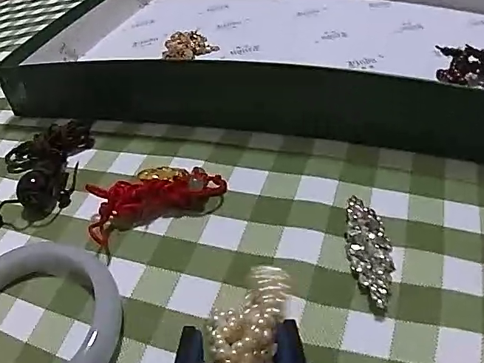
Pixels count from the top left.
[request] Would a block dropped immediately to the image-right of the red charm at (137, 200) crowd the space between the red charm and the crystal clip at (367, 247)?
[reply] Yes.
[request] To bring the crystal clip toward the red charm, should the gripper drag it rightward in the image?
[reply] No.
